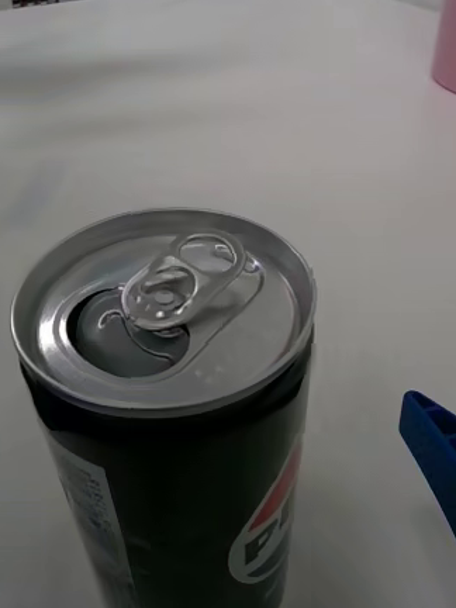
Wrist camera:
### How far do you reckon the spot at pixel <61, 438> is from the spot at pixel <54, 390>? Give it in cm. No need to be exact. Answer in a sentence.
The vector from the spot at pixel <61, 438> to the spot at pixel <54, 390> has a length of 1 centimeter.

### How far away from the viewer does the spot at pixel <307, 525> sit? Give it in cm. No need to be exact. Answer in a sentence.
In camera coordinates, the spot at pixel <307, 525> has a depth of 17 centimeters.

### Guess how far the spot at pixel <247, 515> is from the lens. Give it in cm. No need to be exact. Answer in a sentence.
From the viewpoint of this photo, the spot at pixel <247, 515> is 10 centimeters away.

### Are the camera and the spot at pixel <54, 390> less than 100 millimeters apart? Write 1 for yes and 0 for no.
1

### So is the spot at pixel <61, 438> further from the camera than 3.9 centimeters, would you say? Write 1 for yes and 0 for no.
1

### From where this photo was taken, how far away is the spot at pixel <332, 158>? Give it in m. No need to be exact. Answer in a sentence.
Looking through the camera, the spot at pixel <332, 158> is about 0.35 meters away.

